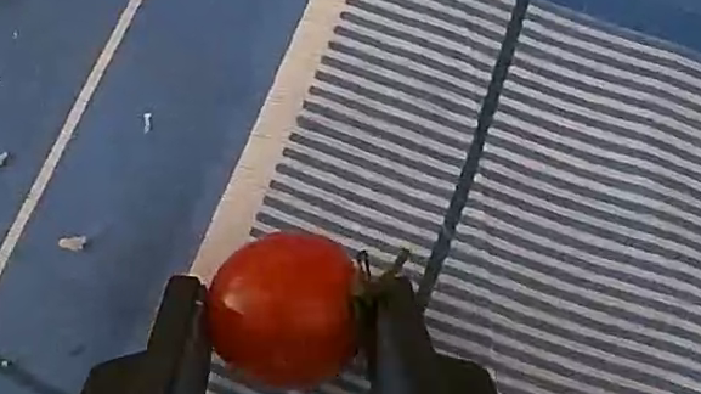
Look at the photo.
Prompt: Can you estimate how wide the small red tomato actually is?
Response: 0.9 inches.

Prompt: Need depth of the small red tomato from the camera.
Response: 4.2 inches.

